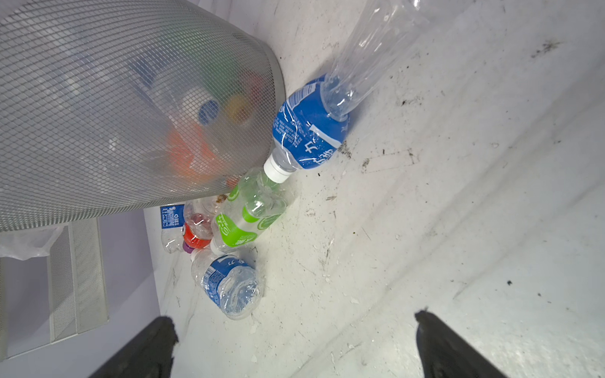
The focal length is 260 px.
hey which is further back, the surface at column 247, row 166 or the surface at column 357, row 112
the surface at column 247, row 166

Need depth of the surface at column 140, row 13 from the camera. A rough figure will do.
~20 centimeters

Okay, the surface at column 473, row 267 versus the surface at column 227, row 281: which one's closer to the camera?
the surface at column 473, row 267

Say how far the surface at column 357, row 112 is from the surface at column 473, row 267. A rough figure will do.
~15 centimeters

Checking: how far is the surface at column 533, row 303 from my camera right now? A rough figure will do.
~17 centimeters

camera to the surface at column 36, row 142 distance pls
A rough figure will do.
~16 centimeters

